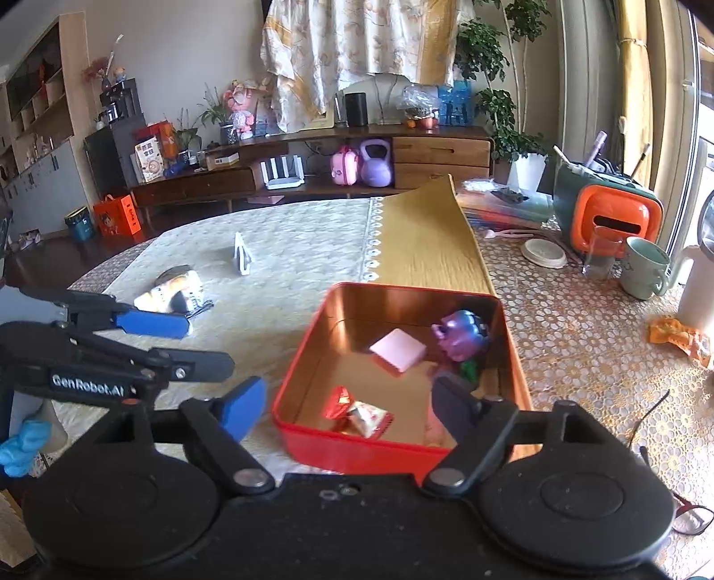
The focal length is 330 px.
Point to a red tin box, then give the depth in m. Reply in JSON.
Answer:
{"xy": [357, 451], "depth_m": 0.211}

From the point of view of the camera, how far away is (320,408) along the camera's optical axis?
0.981 feet

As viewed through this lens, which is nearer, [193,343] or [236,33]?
[193,343]

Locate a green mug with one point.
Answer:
(645, 267)

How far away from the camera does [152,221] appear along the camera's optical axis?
7.341 feet

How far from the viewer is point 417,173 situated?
1598 mm

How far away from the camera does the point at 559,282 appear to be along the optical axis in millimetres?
428

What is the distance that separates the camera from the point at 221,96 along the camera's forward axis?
1.81m

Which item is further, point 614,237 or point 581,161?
point 581,161

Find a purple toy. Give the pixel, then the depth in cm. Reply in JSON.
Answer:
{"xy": [461, 334], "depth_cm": 29.3}

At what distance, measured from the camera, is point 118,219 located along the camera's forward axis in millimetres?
2080

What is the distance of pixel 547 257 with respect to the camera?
1.536ft

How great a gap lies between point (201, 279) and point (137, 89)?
260.9 centimetres

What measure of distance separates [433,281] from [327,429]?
10.24 inches

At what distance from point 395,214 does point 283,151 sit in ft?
4.93

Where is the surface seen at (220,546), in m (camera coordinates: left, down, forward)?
(0.020, 0.037, 0.038)

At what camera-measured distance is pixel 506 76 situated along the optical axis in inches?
50.26

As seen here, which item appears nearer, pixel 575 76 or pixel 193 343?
pixel 193 343

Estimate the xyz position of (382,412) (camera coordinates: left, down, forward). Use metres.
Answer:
(-0.027, 0.092, 0.275)

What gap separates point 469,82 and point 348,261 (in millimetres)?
1637
